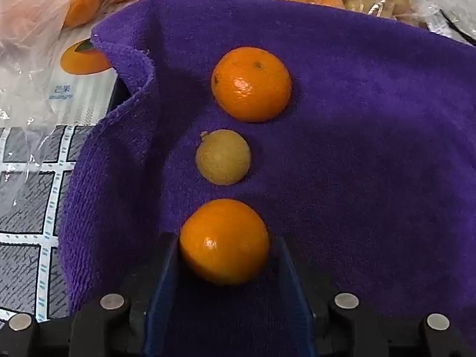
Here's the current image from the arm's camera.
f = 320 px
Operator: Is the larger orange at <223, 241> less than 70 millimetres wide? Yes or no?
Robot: yes
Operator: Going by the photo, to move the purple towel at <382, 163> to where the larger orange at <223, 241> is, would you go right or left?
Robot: left
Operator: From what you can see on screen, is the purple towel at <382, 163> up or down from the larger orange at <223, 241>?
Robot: up
